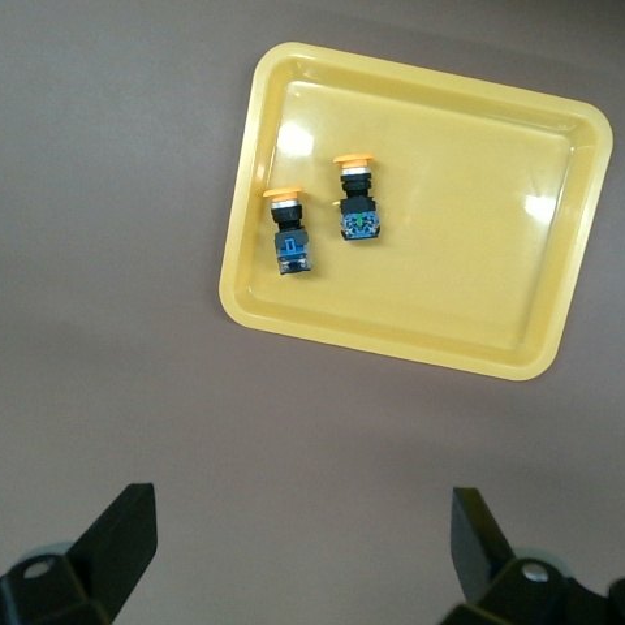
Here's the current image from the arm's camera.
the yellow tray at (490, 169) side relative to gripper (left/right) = Right.
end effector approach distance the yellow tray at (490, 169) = 14 inches.
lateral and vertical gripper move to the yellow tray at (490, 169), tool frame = Right by 6 inches, up by 6 inches.
